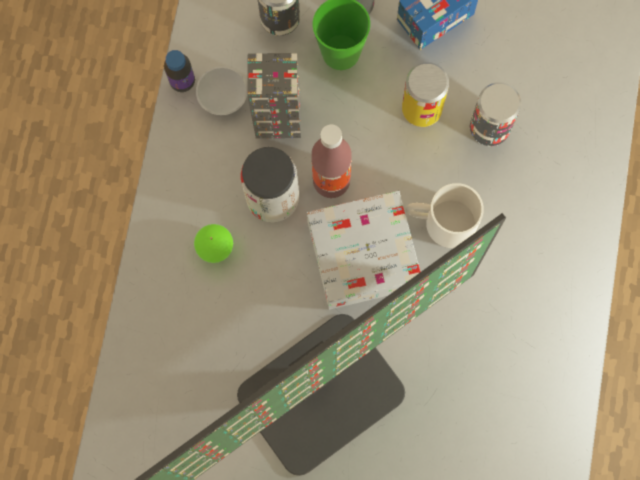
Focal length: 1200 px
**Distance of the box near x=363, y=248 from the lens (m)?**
1.82

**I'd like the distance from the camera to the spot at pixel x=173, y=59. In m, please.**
1.87

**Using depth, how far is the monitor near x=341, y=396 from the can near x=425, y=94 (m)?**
0.48

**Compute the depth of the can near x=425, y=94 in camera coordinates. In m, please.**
1.82

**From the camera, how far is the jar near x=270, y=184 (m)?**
1.76

